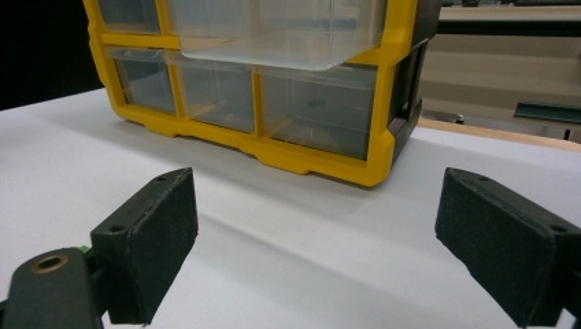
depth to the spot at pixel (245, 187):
27.4 cm.
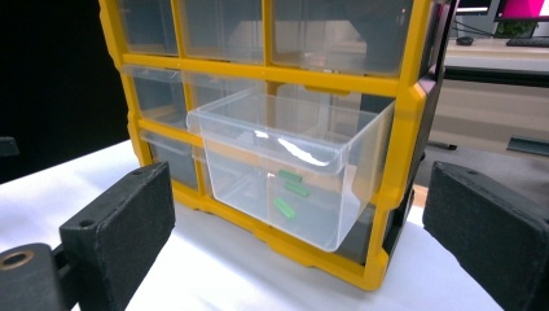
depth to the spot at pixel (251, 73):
26.9 cm.
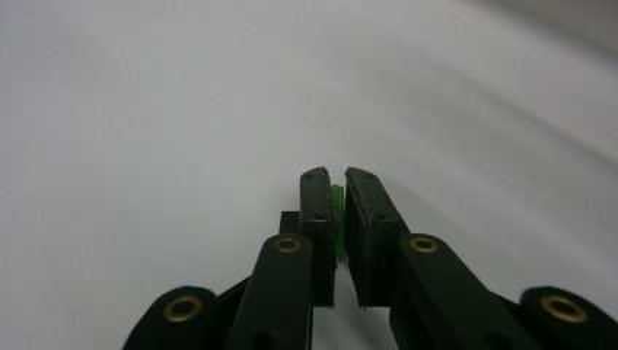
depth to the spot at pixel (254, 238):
11.4 cm.
